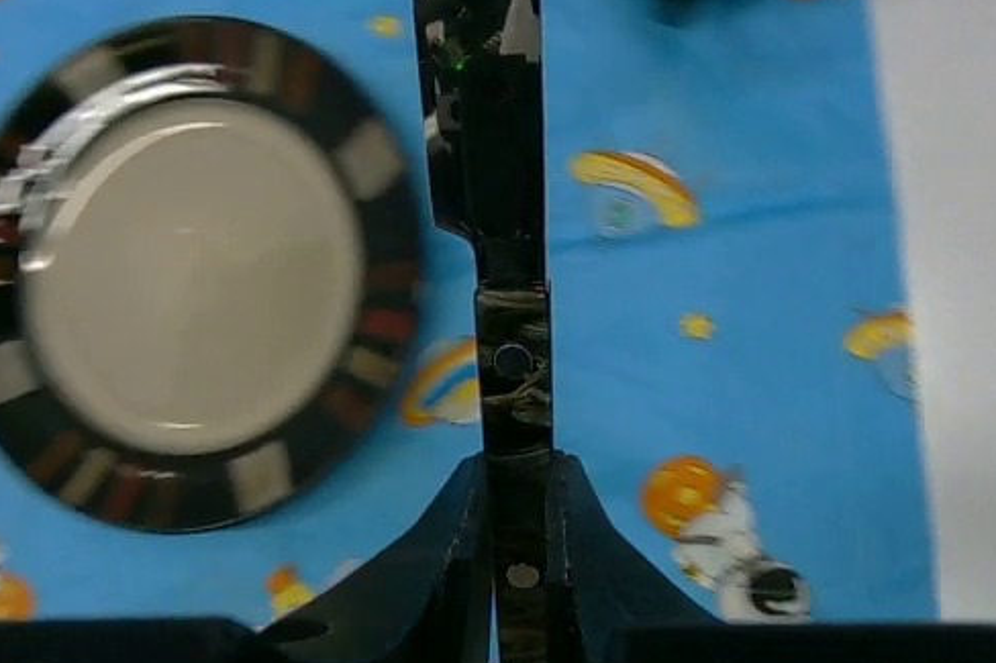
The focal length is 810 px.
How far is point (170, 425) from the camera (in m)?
0.35
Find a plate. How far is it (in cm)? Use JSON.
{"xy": [184, 243], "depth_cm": 35.7}
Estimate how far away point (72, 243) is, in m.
0.36
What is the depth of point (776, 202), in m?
0.33
